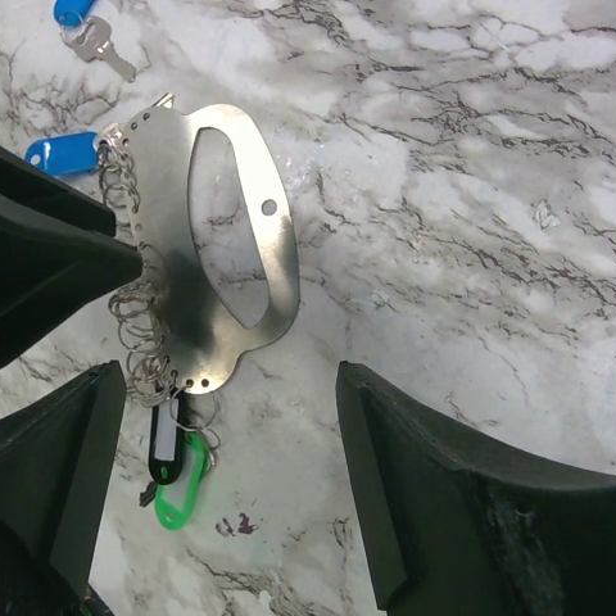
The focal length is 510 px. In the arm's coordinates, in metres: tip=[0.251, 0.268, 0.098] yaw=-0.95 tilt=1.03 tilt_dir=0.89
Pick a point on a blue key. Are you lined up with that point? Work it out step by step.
Blue key: pixel (67, 154)
Where the gripper would land, going straight down: (312, 372)
Error right in the picture ≈ -0.131 m
Error up in the picture ≈ 0.122 m
Picture right, in the arm's axes = (cos(yaw), sin(yaw)) = (cos(-0.95), sin(-0.95)) = (0.582, -0.813)
Picture up, in the arm's axes = (-sin(yaw), cos(yaw)) = (0.813, 0.582)
Move = error right × picture right + error up × picture up = -0.131 × (0.582, -0.813) + 0.122 × (0.813, 0.582) = (0.023, 0.178) m
New position = tip + move = (0.251, 0.268) + (0.023, 0.178) = (0.274, 0.446) m
Length of the move = √(0.023² + 0.178²) = 0.179 m
Lined up (within 0.02 m)? 0.179 ≥ 0.02, so no
